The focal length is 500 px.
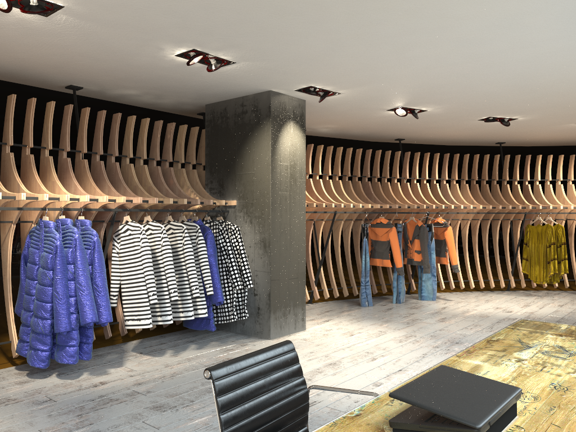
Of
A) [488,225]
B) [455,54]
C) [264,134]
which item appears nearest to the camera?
[455,54]

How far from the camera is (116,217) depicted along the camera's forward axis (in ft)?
18.0

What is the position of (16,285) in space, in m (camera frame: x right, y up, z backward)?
(-5.44, -1.56, -10.00)

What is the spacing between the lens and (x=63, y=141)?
5153 millimetres

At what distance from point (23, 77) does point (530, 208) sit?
7.73 meters

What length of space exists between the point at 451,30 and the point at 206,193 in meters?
3.51

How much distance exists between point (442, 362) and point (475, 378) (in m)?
0.52

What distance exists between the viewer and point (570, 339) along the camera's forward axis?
8.14ft

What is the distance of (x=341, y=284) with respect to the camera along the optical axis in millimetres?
8116

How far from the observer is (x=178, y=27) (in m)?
3.73

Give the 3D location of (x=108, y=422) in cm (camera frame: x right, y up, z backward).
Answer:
(-118, -142, -329)

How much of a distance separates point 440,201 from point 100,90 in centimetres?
594

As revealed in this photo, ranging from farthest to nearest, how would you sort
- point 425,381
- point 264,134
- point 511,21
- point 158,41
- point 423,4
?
point 264,134 > point 158,41 > point 511,21 > point 423,4 > point 425,381

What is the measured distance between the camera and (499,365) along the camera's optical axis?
2.04 m

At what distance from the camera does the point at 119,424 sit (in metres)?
3.26

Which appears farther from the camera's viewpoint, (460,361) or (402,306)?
(402,306)

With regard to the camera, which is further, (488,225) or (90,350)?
(488,225)

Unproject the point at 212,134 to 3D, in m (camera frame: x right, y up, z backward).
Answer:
(-0.94, 0.91, -6.20)

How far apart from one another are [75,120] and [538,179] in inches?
323

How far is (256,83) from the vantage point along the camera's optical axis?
5298 millimetres

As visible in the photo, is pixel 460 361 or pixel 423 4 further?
pixel 423 4

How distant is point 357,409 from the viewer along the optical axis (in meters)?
1.58

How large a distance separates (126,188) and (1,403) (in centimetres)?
241
